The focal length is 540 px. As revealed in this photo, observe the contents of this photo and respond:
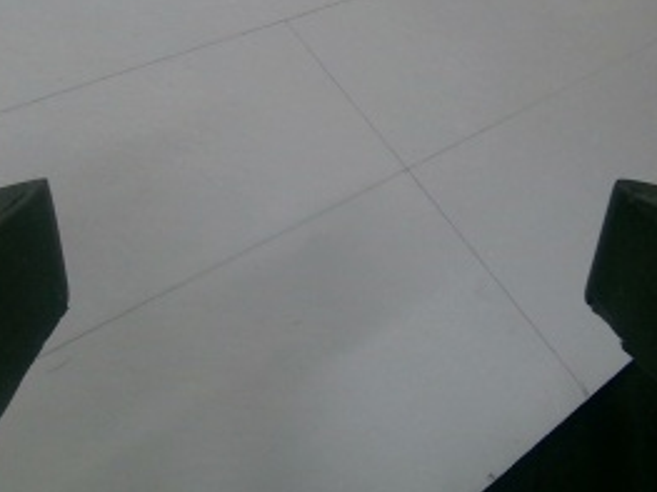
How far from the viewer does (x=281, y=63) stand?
0.23 meters

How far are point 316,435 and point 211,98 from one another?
13.6 cm

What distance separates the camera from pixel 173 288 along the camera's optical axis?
0.17 meters

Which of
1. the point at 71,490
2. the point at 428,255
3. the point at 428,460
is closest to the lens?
the point at 71,490

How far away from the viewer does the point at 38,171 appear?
0.598ft

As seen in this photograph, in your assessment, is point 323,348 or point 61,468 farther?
point 323,348

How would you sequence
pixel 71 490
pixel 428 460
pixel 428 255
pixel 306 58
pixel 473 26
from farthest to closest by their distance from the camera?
pixel 473 26 → pixel 306 58 → pixel 428 255 → pixel 428 460 → pixel 71 490

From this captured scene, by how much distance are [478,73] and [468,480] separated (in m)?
0.18

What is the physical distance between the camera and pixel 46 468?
141mm

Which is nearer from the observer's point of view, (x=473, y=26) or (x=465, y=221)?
(x=465, y=221)

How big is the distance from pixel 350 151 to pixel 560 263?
3.72 inches

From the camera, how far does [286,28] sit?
0.806ft

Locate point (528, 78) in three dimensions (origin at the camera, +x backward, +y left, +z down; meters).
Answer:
(-0.267, -0.096, -0.081)

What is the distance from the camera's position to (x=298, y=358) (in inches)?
6.89

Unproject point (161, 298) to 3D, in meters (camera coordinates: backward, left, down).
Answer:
(-0.172, 0.054, 0.017)

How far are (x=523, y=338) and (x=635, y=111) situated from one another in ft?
0.48

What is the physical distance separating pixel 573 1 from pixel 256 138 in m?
0.21

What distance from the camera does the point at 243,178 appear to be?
202mm

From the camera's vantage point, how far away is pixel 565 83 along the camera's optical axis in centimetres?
27.2

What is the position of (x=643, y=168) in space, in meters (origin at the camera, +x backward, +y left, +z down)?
(-0.257, -0.143, -0.035)

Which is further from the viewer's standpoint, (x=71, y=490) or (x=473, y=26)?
(x=473, y=26)

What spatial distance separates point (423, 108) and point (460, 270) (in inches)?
3.10

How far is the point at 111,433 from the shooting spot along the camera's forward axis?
0.491 feet
